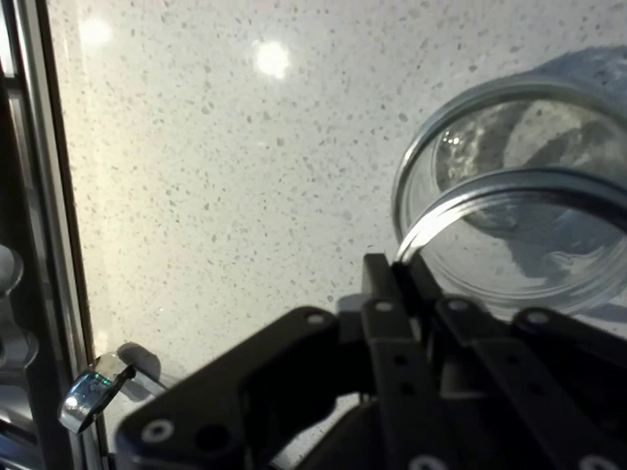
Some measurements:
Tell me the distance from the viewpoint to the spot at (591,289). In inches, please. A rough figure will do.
8 in
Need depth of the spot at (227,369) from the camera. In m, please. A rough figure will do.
0.10 m
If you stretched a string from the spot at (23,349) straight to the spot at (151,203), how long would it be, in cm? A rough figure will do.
25 cm
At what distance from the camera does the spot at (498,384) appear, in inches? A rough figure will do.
4 in
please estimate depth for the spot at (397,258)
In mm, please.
167 mm
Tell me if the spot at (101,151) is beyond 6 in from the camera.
Yep
